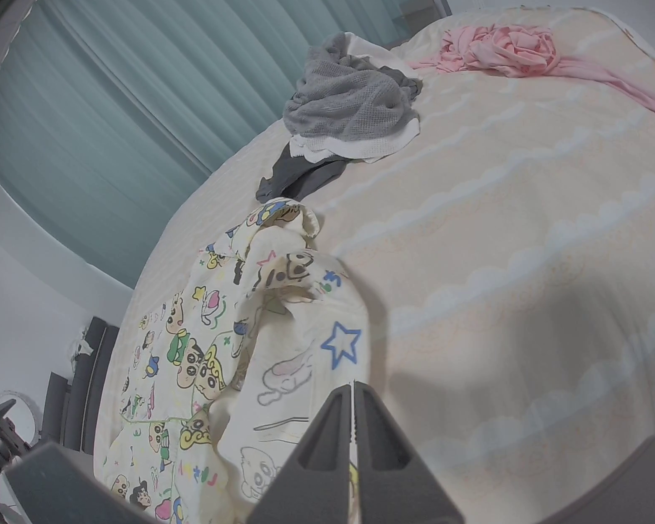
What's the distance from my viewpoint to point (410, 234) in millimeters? approximately 151 millimetres
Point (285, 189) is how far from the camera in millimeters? approximately 275 millimetres
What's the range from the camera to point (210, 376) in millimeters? approximately 159 millimetres
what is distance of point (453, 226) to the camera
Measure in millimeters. approximately 134 millimetres
